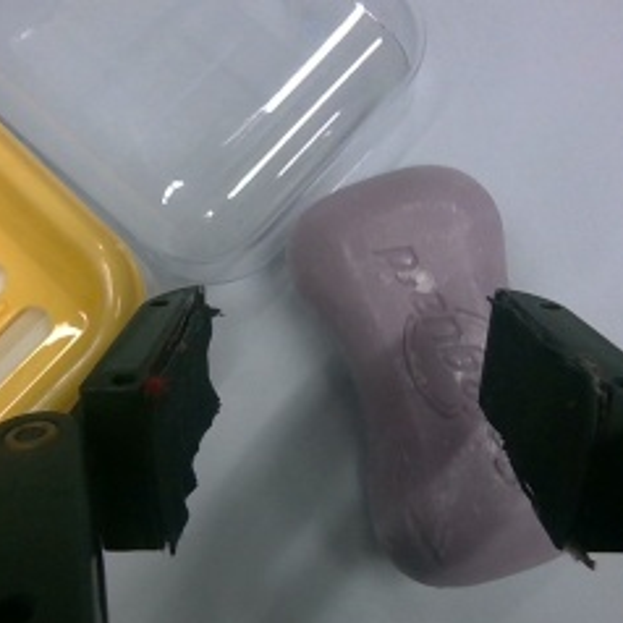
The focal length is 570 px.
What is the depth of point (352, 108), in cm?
16.3
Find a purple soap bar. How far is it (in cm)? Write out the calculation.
Location: (399, 242)
Opposite edges: (379, 179), (479, 580)
Span in the image = sqrt((479 - 379)^2 + (580 - 179)^2) = 413 px
Physical span ≈ 8.8 cm
Depth = focal length * physical span / span in the image = 570 * 8.8 / 413 = 12.1 cm
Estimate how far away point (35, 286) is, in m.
0.146
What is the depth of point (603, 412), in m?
0.069
